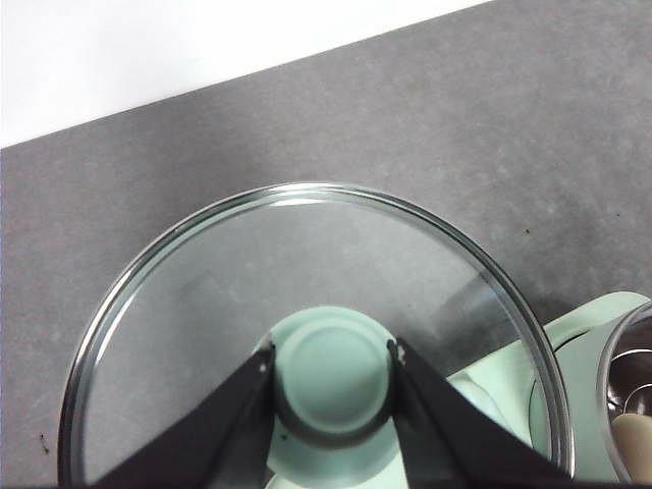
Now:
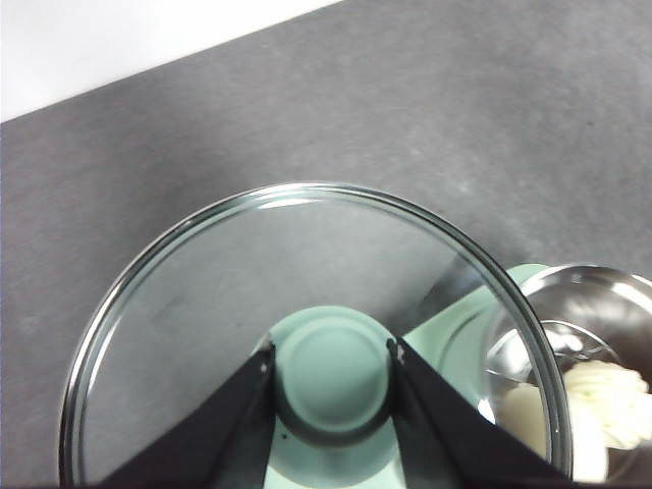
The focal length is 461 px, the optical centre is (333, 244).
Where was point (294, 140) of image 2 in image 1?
[383, 150]
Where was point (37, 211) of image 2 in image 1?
[140, 201]
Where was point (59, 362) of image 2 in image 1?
[155, 346]
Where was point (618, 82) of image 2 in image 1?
out of view
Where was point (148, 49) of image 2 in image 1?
[251, 54]
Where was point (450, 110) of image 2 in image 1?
[539, 131]
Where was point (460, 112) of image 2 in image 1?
[549, 134]
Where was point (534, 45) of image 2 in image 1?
[623, 73]
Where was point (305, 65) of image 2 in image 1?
[395, 79]
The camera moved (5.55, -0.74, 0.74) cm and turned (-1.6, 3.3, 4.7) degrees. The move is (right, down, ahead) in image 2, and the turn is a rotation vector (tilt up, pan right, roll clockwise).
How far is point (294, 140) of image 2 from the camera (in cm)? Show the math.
Match in image 1: (383, 150)
Lens distortion: small
Without the rotation = (383, 150) rotated by (1.6, -3.3, -4.7) degrees = (348, 134)
Disparity in x = 348 - 294 = 54 px
Pixels from centre = 348 - 333 = 15 px
Depth = (focal length * move right - pixels from centre * move ahead) / disparity = (461 * 5.55 - 15 * 0.74) / 54 = (2558.55 - 11.1) / 54 = 2547.45 / 54 = 47.2 cm
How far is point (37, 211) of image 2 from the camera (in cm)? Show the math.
Match in image 1: (140, 201)
Lens distortion: small
Without the rotation = (140, 201) rotated by (1.6, -3.3, -4.7) degrees = (104, 204)
Disparity in x = 104 - 37 = 67 px
Pixels from centre = 104 - 333 = -229 px
Depth = (focal length * move right - pixels from centre * move ahead) / disparity = (461 * 5.55 - (-229) * 0.74) / 67 = (2558.55 - (-169.46)) / 67 = 2728.01 / 67 = 40.7 cm
